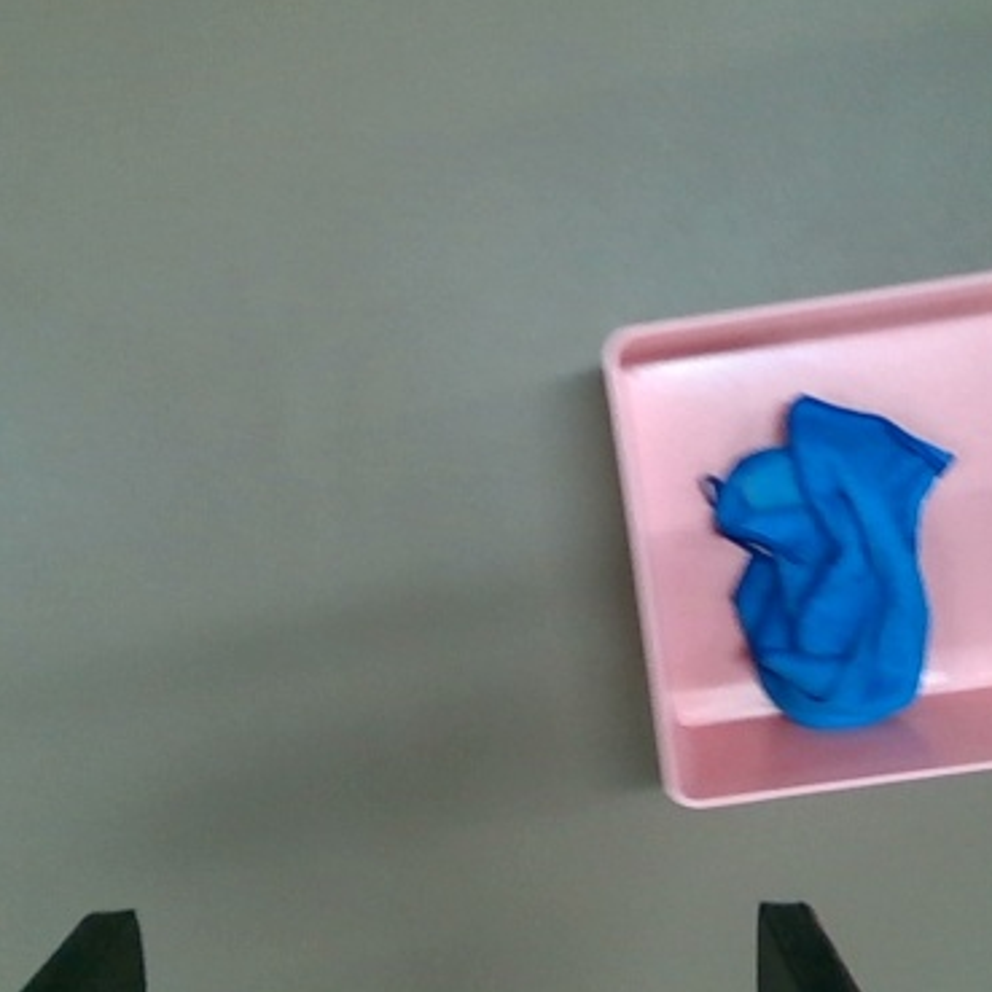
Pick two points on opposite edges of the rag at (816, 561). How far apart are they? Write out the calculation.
True size ~ 18.0 cm
Endpoints: (796, 722), (837, 408)
Apparent size = sqrt((837 - 796)**2 + (722 - 408)**2) = 317 px
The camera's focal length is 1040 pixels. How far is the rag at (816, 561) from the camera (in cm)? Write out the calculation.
Distance = focal length * true size / apparent size = 1040 * 18.0 / 317 = 59.1 cm
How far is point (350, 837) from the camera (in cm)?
64.6
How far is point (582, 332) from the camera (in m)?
0.592
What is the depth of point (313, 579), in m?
0.623
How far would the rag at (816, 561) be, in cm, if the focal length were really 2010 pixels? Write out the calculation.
Distance = focal length * true size / apparent size = 2010 * 18.0 / 317 = 114.1 cm
